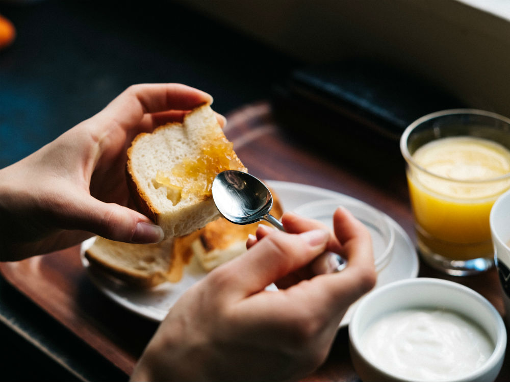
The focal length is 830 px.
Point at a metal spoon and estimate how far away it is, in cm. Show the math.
Pixel: (256, 208)
Edges: (215, 178), (338, 271)
Size in the image = √((338 − 215)² + (271 − 178)²) = 154 px
Real size ≈ 9.4 cm
Distance from the camera = focal length × real size / size in the image = 830 × 9.4 / 154 = 50.7 cm
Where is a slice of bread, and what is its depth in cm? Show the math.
Pixel: (180, 171)
Edges: (158, 224), (207, 104)
Size in the image = √((207 − 158)² + (224 − 104)²) = 130 px
Real size ≈ 8.2 cm
Distance from the camera = focal length × real size / size in the image = 830 × 8.2 / 130 = 52.4 cm
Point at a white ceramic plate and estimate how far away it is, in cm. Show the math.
Pixel: (193, 272)
Edges: (98, 287), (404, 231)
Size in the image = √((404 − 98)² + (287 − 231)²) = 311 px
Real size ≈ 22.0 cm
Distance from the camera = focal length × real size / size in the image = 830 × 22.0 / 311 = 58.7 cm
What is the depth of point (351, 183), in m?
0.670
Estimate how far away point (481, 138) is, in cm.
60.6
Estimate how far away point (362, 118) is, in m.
0.678
